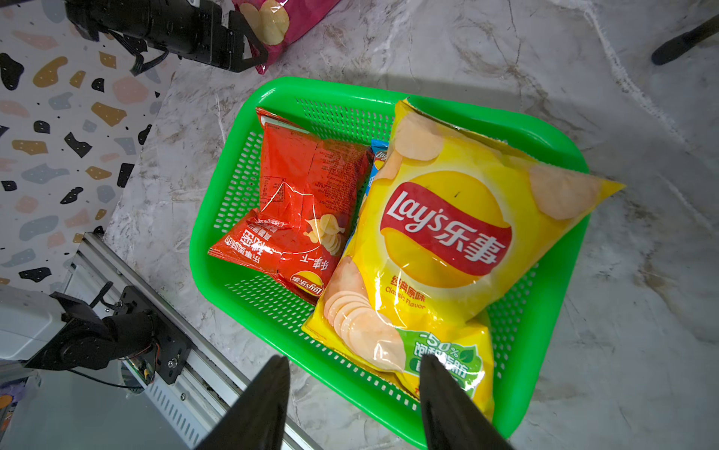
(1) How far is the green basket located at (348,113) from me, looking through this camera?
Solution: From where the picture was taken, the green basket located at (348,113) is about 11.6 inches away.
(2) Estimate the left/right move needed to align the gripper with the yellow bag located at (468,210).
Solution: The TCP must translate sideways to align with the yellow bag located at (468,210), by 2.9 inches right.
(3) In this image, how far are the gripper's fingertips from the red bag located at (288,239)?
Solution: Measured from the fingertips, the red bag located at (288,239) is 8.6 inches away.
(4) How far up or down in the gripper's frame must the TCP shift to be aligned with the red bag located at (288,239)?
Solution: The gripper's vertical error to the red bag located at (288,239), expressed in its own frame, is 2.4 inches down.
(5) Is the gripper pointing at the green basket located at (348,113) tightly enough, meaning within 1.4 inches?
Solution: no
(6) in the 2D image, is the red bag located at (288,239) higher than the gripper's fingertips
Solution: Yes.
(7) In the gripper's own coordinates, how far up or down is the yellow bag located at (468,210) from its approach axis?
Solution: To bring the jaws onto the yellow bag located at (468,210) vertically in the wrist view, the gripper should travel 0.9 inches up.
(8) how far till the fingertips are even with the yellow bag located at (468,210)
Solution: The remaining forward travel before the fingers are even with the yellow bag located at (468,210) is 3.5 inches.
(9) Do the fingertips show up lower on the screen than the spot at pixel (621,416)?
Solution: No.
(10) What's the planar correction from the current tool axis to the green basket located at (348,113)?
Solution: To center the green basket located at (348,113) on the tool axis, the gripper moves 0.4 inches left and 2.5 inches up.
